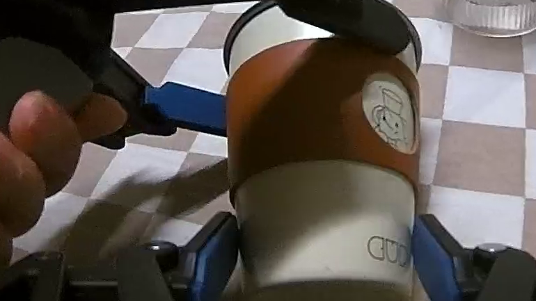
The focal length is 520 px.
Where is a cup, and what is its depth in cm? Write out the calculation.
Location: (319, 110)
Edges: (228, 158), (418, 161)
Apparent span = sqrt((418 - 228)^2 + (161 - 158)^2) = 190 px
Physical span ≈ 5.5 cm
Depth = focal length * physical span / apparent span = 520 * 5.5 / 190 = 15.1 cm
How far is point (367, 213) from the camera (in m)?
0.13
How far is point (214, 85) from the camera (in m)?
0.29
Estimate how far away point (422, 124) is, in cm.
24.5
